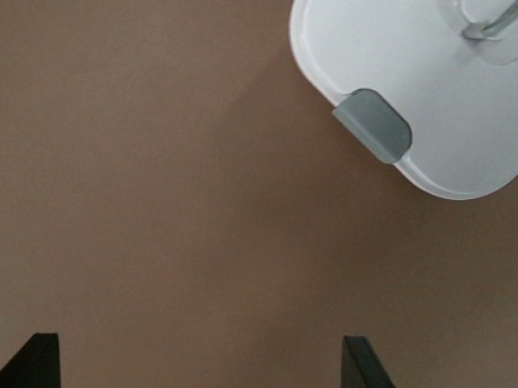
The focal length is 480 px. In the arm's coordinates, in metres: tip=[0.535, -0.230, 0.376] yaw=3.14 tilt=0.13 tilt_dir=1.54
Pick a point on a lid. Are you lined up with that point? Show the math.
Lid: at (460, 5)
Going straight down, the gripper lands at: (223, 154)
Error right in the image ≈ 0.182 m
Error up in the image ≈ 0.131 m
Image right, in the arm's axes = (cos(yaw), sin(yaw)) = (cos(3.14), sin(3.14)) = (-1.000, 0.002)
Image up, in the arm's axes = (-sin(yaw), cos(yaw)) = (-0.002, -1.000)
Move = error right * image right + error up * image up = 0.182 * (-1.000, 0.002) + 0.131 * (-0.002, -1.000) = (-0.182, -0.131) m
Target = tip + move = (0.535, -0.230) + (-0.182, -0.131) = (0.353, -0.361) m
Length of the move = sqrt((-0.182)^2 + (-0.131)^2) = 0.224 m
Lined up (within 0.02 m)? 0.224 >= 0.02, so no
